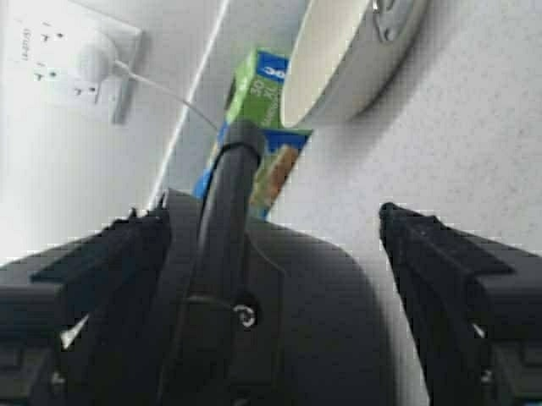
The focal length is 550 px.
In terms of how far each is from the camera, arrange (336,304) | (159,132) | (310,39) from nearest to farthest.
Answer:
1. (336,304)
2. (310,39)
3. (159,132)

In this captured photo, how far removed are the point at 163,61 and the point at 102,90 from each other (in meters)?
0.07

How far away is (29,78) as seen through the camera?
19.19 inches

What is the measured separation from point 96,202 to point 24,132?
0.11 metres

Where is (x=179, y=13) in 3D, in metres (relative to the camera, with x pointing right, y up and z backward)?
(-0.092, 0.139, -0.434)

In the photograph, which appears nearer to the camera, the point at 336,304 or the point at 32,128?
the point at 336,304

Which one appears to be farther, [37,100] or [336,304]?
[37,100]

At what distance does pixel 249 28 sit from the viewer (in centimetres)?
42.7

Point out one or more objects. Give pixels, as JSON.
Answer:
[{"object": "white frying pan", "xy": [343, 63]}]

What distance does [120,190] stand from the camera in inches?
23.04

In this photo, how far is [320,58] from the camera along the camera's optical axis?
37.0cm

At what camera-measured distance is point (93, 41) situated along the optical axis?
0.46 meters

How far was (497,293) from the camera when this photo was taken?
77mm

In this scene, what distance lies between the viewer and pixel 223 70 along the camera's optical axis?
17.91 inches

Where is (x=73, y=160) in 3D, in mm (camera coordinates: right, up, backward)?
(-227, 28, -559)

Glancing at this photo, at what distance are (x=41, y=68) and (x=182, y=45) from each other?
0.436 ft

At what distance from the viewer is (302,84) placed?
0.37 meters

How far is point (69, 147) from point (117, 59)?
12.7 centimetres
